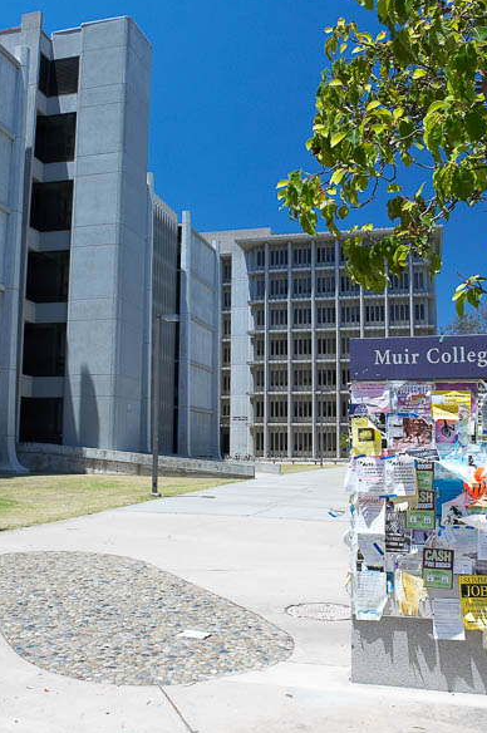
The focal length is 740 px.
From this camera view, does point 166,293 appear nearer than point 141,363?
No

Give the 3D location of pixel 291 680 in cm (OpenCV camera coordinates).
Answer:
(33, 220, 524)

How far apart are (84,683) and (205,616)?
2.14 m

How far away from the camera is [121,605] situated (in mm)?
7427

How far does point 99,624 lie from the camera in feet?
21.9

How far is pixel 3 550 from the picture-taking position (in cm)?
1089

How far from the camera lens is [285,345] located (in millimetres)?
79382

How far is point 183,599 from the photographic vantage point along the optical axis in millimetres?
7799

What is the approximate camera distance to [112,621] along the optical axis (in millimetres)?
6767

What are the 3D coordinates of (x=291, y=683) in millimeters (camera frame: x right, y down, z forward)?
(331, 2189, 5183)

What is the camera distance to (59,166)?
42050mm

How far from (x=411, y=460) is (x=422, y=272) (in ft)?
247

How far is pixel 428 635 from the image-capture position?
5.05 m

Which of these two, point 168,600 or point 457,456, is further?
point 168,600

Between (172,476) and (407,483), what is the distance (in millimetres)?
31496

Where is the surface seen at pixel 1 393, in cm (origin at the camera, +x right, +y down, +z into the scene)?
(-1180, 132, 3578)

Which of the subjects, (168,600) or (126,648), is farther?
(168,600)

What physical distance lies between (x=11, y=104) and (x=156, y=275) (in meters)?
15.4

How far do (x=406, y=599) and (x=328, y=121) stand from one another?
3102mm

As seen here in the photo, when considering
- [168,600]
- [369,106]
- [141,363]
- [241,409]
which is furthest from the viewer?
[241,409]

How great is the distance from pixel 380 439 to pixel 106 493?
1937cm

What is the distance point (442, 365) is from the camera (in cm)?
513

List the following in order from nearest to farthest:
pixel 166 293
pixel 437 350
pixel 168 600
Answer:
pixel 437 350
pixel 168 600
pixel 166 293
